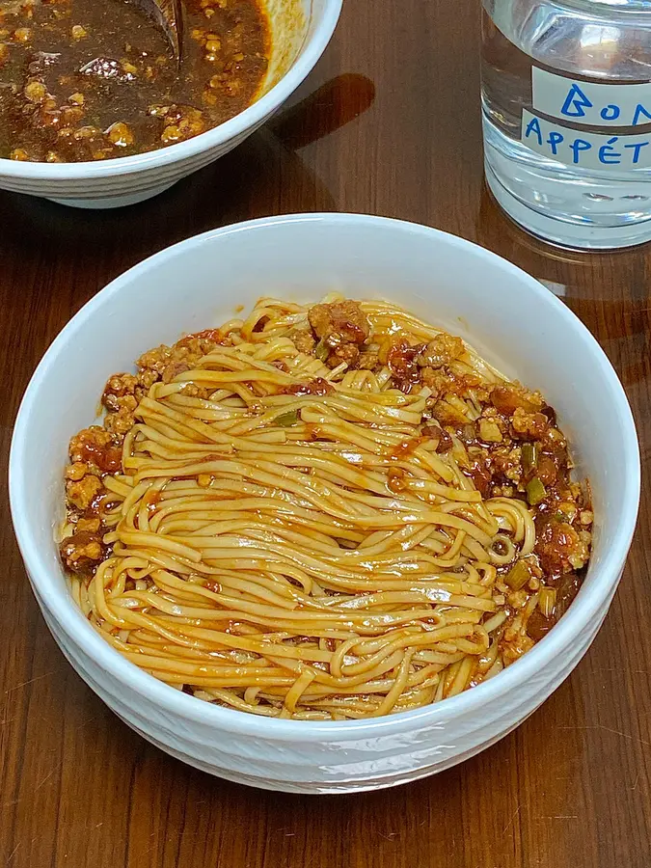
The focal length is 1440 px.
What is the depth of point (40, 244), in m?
0.541
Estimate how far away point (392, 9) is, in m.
0.607
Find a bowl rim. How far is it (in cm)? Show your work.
Position in the image: (322, 728)
Endpoints: (13, 526), (636, 511)
Size in pixels = sqrt((636 - 13)^2 + (526 - 511)^2) = 623 px
True size: about 16.4 cm
Distance = focal length * true size / size in pixels = 1440 * 16.4 / 623 = 37.9 cm
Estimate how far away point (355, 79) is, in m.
0.586
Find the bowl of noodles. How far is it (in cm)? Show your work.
Position in the image: (323, 499)
Endpoints: (14, 503), (637, 494)
Size in pixels = sqrt((637 - 14)^2 + (503 - 494)^2) = 623 px
True size: about 18.6 cm
Distance = focal length * true size / size in pixels = 1440 * 18.6 / 623 = 43.0 cm
